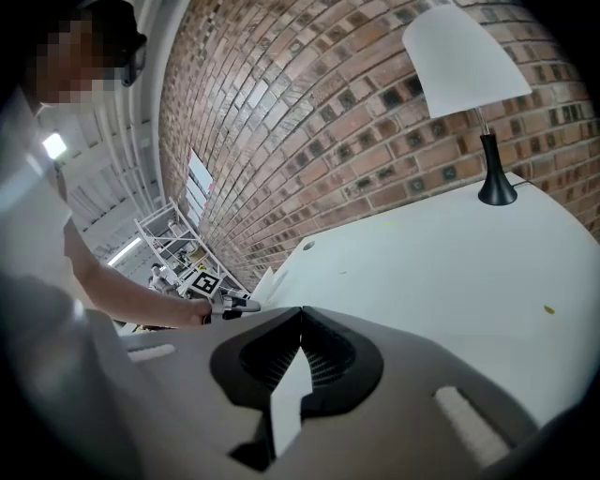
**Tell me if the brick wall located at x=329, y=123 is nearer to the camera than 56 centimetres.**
Yes.

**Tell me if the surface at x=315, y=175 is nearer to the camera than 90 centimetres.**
Yes.

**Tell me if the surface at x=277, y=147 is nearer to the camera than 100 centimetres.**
Yes.

